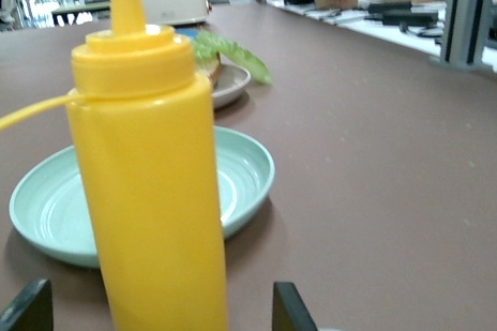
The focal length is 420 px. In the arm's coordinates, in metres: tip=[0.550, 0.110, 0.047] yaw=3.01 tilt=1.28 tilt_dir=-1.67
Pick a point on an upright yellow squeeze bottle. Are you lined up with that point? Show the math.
Upright yellow squeeze bottle: pixel (148, 206)
Where the gripper would land, going straight down: (166, 293)
Offset right in the image ≈ 0.004 m
Offset up in the image ≈ -0.020 m, ignoring height (the point only appears above the landing spot because of the viewpoint)
Image right, in the arm's axes = (cos(yaw), sin(yaw)) = (cos(3.01), sin(3.01)) = (-0.991, 0.131)
Image up, in the arm's axes = (-sin(yaw), cos(yaw)) = (-0.131, -0.991)
Move = offset right × image right + offset up × image up = 0.004 × (-0.991, 0.131) + (-0.020) × (-0.131, -0.991) = (-0.001, 0.020) m
Target = tip + move = (0.550, 0.110) + (-0.001, 0.020) = (0.549, 0.130) m
Distance to move = √((-0.001)² + 0.020²) = 0.02002 m
Lined up (within 0.02 m)? 0.02002 ≥ 0.02, so no
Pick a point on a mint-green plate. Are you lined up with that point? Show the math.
Mint-green plate: pixel (244, 174)
Where the gripper would land, going straight down: (166, 293)
Offset right in the image ≈ 0.050 m
Offset up in the image ≈ 0.168 m
Image right, in the arm's axes = (cos(yaw), sin(yaw)) = (cos(3.01), sin(3.01)) = (-0.991, 0.131)
Image up, in the arm's axes = (-sin(yaw), cos(yaw)) = (-0.131, -0.991)
Move = offset right × image right + offset up × image up = 0.050 × (-0.991, 0.131) + 0.168 × (-0.131, -0.991) = (-0.072, -0.160) m
Target = tip + move = (0.550, 0.110) + (-0.072, -0.160) = (0.478, -0.050) m
Distance to move = √((-0.072)² + (-0.160)²) = 0.175 m
Lined up (within 0.02 m)? 0.175 ≥ 0.02, so no
